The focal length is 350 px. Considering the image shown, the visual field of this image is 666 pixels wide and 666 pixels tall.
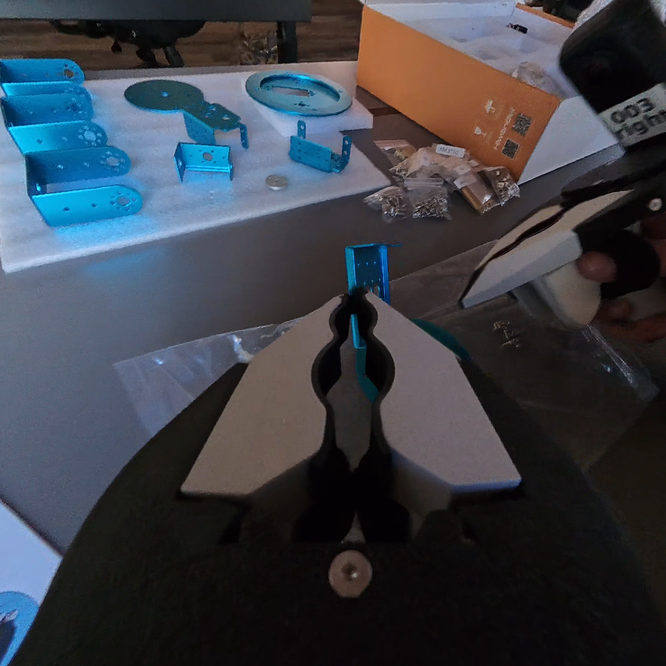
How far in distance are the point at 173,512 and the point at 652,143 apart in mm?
306

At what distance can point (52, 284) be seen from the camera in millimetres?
246

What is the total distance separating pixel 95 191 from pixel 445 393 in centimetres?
28.9

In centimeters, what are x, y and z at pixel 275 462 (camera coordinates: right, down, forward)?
(-1.1, 2.5, 7.1)

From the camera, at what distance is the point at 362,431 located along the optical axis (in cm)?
20.2

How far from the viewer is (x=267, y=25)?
1.485 m

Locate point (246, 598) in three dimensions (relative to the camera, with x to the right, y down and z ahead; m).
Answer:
(-0.011, 0.036, 0.049)

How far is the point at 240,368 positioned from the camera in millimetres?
96

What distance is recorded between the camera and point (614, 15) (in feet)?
0.548

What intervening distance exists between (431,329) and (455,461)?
0.615 feet

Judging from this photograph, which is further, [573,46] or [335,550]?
[573,46]

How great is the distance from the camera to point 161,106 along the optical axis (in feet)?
1.271

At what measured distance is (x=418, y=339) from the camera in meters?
0.103

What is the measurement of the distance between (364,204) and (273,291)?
0.135 metres

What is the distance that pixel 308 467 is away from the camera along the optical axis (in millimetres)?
70

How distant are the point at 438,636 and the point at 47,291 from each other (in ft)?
0.942

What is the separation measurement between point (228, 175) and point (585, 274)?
11.70 inches

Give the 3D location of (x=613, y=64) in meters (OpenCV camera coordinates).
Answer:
(0.155, -0.149, 0.182)

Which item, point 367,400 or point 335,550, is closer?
point 335,550

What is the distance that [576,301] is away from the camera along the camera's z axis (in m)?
0.189
